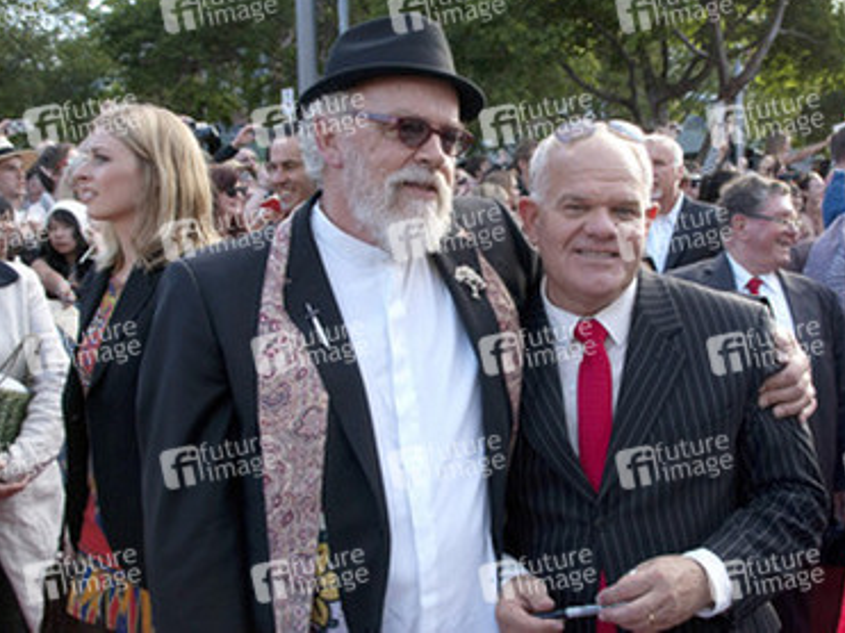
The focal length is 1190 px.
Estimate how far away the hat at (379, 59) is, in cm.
168.0
